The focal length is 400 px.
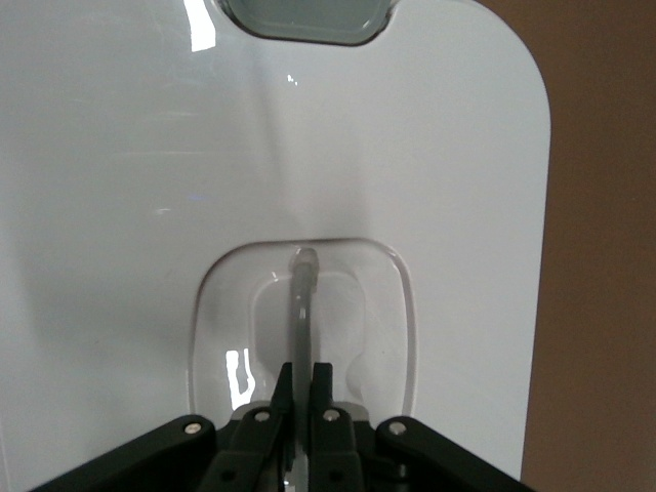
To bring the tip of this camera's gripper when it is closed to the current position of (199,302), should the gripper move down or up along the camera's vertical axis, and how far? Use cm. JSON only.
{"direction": "up", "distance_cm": 4.1}

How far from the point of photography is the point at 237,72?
0.494 ft

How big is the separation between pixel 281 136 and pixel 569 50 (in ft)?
0.900

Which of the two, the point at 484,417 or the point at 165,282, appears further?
the point at 484,417

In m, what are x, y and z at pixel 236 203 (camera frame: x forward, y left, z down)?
(0.159, 0.038, -0.019)

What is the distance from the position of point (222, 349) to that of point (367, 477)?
0.080m

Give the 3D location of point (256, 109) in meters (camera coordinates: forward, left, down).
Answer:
(0.154, 0.029, -0.055)

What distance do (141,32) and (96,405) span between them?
6.81 inches

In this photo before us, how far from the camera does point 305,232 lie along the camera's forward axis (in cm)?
17.1

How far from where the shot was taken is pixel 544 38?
30.0cm

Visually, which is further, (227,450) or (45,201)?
(45,201)

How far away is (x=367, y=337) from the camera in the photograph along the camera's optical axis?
7.16 inches

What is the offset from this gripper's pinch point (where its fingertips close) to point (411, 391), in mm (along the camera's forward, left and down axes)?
(33, -50, 8)

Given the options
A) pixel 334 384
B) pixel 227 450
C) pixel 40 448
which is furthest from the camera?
pixel 40 448

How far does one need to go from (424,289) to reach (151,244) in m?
0.126

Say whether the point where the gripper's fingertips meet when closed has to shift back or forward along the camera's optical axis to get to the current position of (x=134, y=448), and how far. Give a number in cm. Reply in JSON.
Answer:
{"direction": "back", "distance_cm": 6.2}

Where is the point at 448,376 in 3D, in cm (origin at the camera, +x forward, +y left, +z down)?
(27.9, -8.3, 8.9)

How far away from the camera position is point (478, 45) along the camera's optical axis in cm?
18.7

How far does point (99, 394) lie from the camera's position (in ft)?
0.516

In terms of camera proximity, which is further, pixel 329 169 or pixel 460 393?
pixel 460 393

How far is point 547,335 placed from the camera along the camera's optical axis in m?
0.330

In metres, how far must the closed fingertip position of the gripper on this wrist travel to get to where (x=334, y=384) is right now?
0.016

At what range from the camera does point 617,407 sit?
0.351 m

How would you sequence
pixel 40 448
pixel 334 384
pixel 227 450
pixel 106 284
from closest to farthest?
1. pixel 227 450
2. pixel 106 284
3. pixel 334 384
4. pixel 40 448

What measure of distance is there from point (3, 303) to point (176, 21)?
0.496 ft

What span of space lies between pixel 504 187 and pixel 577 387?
240 mm

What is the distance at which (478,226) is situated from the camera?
0.662 ft
